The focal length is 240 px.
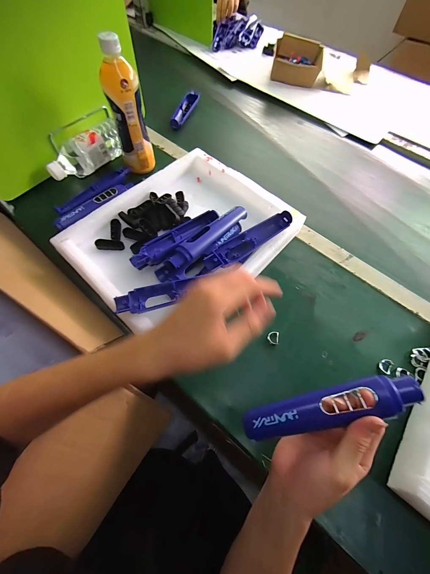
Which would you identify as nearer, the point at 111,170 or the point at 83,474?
the point at 83,474

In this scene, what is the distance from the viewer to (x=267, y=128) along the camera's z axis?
0.644 meters

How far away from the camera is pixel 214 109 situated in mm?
660

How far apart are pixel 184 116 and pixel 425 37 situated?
77.09 inches

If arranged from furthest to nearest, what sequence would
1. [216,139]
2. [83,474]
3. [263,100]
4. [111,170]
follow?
[263,100] → [216,139] → [111,170] → [83,474]

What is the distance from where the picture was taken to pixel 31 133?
0.456 metres

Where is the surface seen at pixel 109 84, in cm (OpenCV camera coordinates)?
(-17.5, -33.5, 39.6)

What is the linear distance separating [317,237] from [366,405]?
1.105ft

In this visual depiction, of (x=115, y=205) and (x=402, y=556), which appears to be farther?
(x=115, y=205)

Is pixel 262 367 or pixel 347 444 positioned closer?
pixel 347 444

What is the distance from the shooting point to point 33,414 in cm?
23.4

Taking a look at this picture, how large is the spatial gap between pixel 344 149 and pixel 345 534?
0.759 meters

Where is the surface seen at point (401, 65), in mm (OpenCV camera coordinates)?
(1275, -1519, 1638)

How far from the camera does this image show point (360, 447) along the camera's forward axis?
0.216 m

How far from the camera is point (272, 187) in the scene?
567 millimetres

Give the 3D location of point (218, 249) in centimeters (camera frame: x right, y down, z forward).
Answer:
(0.5, -6.1, 38.8)

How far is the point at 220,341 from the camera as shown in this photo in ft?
0.715

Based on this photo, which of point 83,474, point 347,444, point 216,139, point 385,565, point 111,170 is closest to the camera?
point 347,444

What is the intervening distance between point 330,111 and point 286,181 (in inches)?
13.16

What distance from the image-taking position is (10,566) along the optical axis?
25.0 cm

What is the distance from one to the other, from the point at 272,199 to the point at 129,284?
313mm

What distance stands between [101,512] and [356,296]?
518 millimetres

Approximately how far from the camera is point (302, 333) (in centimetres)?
38.5
